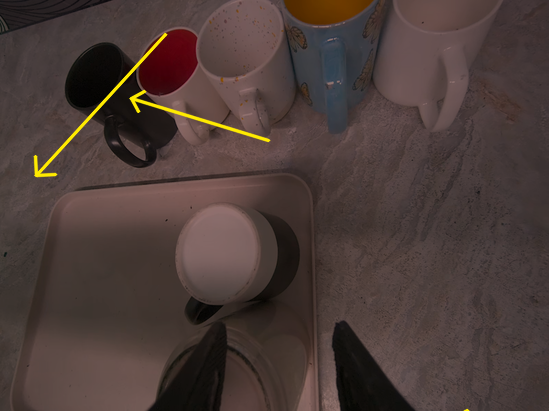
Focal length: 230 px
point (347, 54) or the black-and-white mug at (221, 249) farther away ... Point (347, 54).
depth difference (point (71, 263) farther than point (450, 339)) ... 0.122 metres.
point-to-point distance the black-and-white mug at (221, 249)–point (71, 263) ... 0.298 metres.
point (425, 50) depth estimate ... 0.190 metres.
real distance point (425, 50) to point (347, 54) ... 0.065 metres.
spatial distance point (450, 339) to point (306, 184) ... 0.192 metres.
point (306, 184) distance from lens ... 0.269 metres.
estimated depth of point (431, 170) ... 0.239 metres.
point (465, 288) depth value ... 0.211 metres.
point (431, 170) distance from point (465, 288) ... 0.110 metres.
